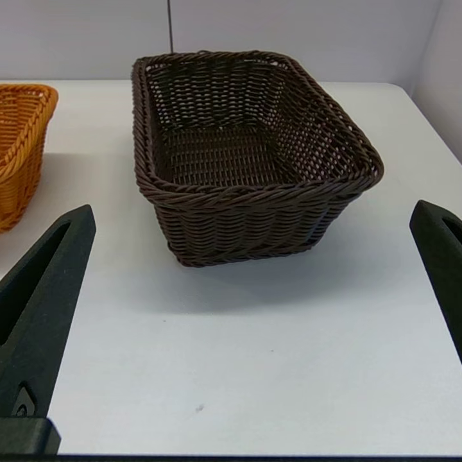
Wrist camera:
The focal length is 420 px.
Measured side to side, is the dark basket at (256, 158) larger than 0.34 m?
No.
